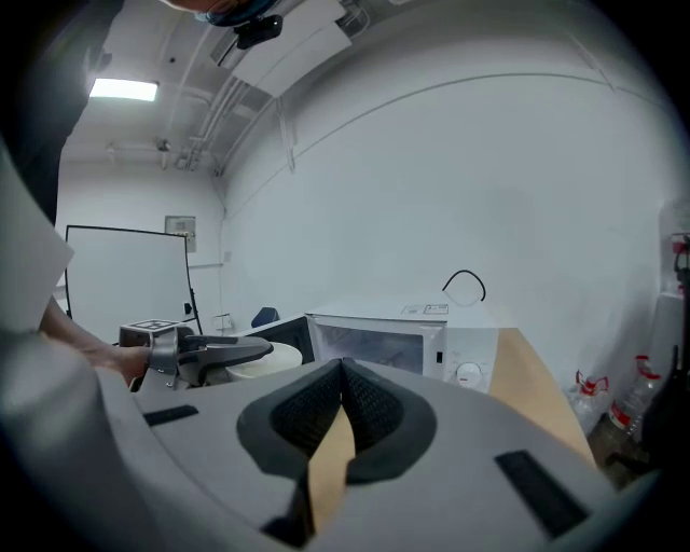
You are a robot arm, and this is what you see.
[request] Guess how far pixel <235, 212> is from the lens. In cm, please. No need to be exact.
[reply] The distance between the lens and pixel <235, 212> is 185 centimetres.
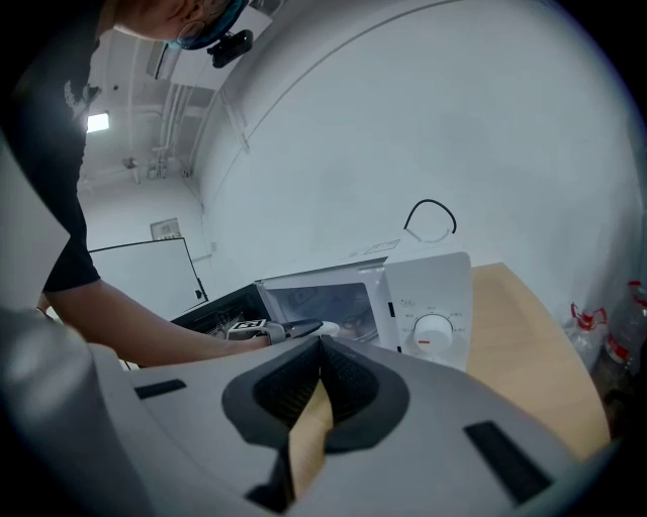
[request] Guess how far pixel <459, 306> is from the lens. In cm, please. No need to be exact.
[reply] The distance between the lens and pixel <459, 306> is 11 centimetres.
